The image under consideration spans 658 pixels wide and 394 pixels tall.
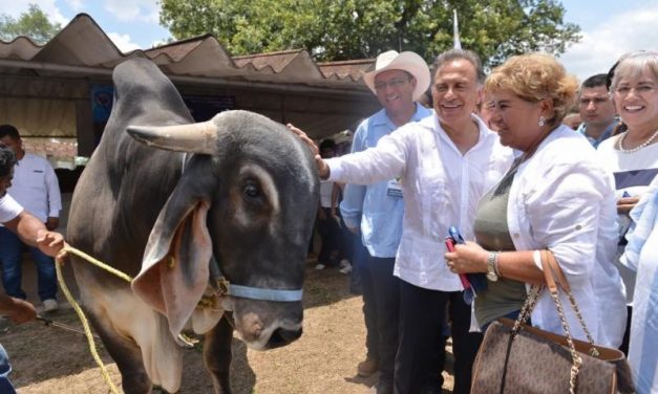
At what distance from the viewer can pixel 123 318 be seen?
2588 millimetres

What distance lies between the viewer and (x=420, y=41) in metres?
16.5

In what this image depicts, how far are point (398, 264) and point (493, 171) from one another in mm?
644

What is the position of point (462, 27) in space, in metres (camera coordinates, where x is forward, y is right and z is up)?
(16.92, 4.34, 5.52)

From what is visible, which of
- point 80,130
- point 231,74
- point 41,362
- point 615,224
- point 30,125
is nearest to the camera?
point 615,224

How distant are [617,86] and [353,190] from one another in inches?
73.1

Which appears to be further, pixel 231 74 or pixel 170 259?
pixel 231 74

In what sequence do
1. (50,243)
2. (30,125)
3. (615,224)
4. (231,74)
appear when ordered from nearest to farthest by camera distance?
(615,224), (50,243), (231,74), (30,125)

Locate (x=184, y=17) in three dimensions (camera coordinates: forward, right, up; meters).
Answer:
(18.31, -5.10, 6.34)

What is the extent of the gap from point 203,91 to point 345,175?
682 centimetres

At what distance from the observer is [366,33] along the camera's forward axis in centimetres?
1583

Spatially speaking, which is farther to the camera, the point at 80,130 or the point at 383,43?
the point at 383,43

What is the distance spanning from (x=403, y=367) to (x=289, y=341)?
3.08ft

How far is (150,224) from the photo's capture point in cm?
217

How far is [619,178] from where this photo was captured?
84.3 inches

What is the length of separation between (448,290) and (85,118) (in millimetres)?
7806

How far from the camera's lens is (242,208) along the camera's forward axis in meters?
1.80

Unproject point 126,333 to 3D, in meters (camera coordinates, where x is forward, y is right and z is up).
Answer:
(2.69, -1.05, -0.71)

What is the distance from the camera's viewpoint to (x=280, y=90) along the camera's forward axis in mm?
7336

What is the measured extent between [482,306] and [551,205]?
52cm

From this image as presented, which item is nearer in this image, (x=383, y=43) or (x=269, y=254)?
(x=269, y=254)

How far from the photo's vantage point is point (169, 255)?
75.5 inches

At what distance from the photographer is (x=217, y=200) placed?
1.84m
